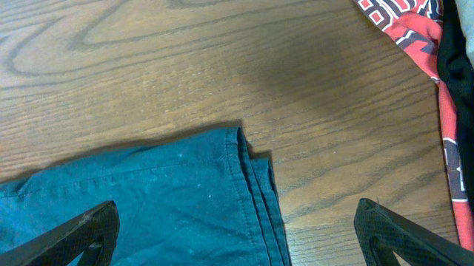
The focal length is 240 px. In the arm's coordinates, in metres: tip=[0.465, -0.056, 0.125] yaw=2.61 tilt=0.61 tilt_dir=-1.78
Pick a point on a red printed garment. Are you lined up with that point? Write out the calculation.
Red printed garment: at (407, 18)
Going straight down, the gripper lands at: (266, 190)
Gap right in the image ≈ 0.120 m
Gap up in the image ≈ 0.144 m
Image right, in the arm's axes = (cos(yaw), sin(yaw)) = (cos(2.61), sin(2.61)) = (-0.862, 0.507)
Image up, in the arm's axes = (-sin(yaw), cos(yaw)) = (-0.507, -0.862)
Move = gap right × image right + gap up × image up = 0.120 × (-0.862, 0.507) + 0.144 × (-0.507, -0.862) = (-0.176, -0.063) m
Target = tip + move = (0.465, -0.056) + (-0.176, -0.063) = (0.289, -0.119) m
Length of the move = √((-0.176)² + (-0.063)²) = 0.187 m
Lined up (within 0.02 m)? 0.187 ≥ 0.02, so no
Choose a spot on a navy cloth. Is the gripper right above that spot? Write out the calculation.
Navy cloth: at (188, 188)
Going straight down, the gripper lands at: (266, 190)
Gap right in the image ≈ -0.078 m
Gap up in the image ≈ 0.001 m
Image right, in the arm's axes = (cos(yaw), sin(yaw)) = (cos(2.61), sin(2.61)) = (-0.862, 0.507)
Image up, in the arm's axes = (-sin(yaw), cos(yaw)) = (-0.507, -0.862)
Move = gap right × image right + gap up × image up = -0.078 × (-0.862, 0.507) + 0.001 × (-0.507, -0.862) = (0.067, -0.040) m
Target = tip + move = (0.465, -0.056) + (0.067, -0.040) = (0.532, -0.096) m
Length of the move = √(0.067² + (-0.040)²) = 0.078 m
Lined up (within 0.02 m)? 0.078 ≥ 0.02, so no
